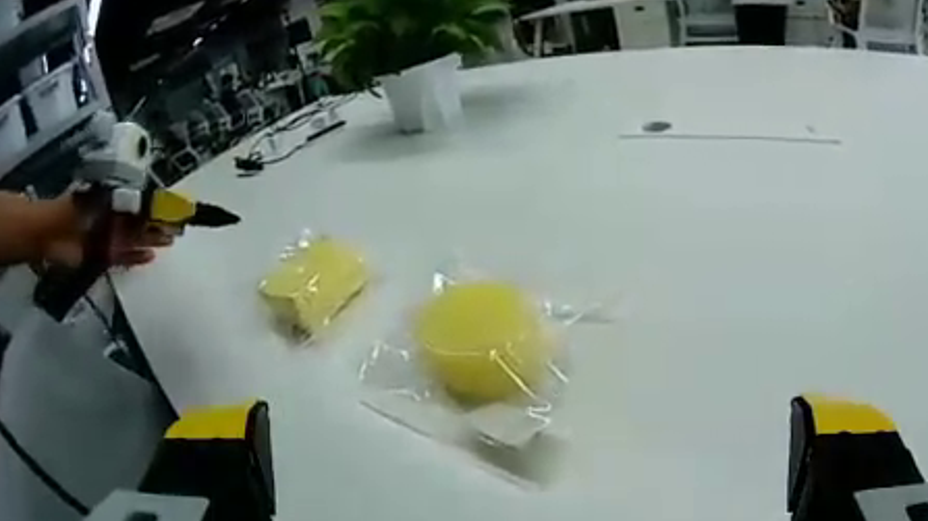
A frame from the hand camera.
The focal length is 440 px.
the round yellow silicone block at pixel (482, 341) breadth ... 7.7 centimetres
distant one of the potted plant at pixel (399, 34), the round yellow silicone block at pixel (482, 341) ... the potted plant
